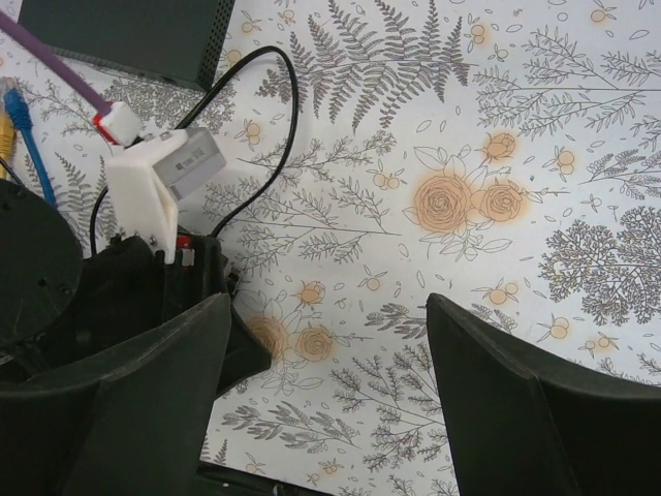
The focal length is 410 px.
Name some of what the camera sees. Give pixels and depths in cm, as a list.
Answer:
- switch [125, 35]: 30.0 cm
- black lead [294, 115]: 30.3 cm

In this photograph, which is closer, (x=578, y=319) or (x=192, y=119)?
(x=578, y=319)

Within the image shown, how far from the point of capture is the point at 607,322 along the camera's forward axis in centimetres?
27.8

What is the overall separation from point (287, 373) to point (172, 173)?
180 millimetres

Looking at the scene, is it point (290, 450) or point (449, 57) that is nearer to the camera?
point (449, 57)

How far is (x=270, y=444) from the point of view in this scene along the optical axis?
31.9 centimetres

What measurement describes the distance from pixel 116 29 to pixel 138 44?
0.075 ft

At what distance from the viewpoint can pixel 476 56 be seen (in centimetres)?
28.5

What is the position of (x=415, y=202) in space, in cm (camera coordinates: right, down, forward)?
(6.2, -3.7, 29.5)

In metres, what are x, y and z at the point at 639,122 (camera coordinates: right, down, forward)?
(0.208, -0.088, 0.270)

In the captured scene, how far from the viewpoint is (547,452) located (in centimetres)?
6.7

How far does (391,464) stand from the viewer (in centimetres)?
30.5

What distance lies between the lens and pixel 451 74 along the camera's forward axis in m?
0.29

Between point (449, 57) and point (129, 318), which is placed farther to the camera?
point (449, 57)

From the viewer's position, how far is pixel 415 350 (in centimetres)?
29.9

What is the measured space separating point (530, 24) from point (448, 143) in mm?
97

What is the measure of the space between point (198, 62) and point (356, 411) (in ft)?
0.93

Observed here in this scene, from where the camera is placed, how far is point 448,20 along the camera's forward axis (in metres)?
0.29
